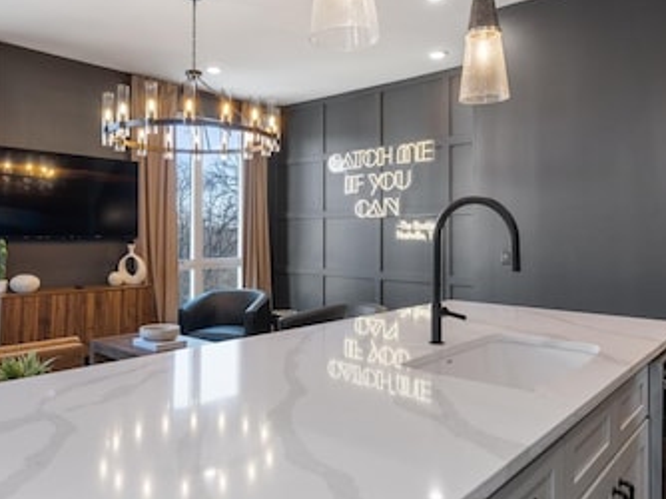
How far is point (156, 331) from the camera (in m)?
3.572
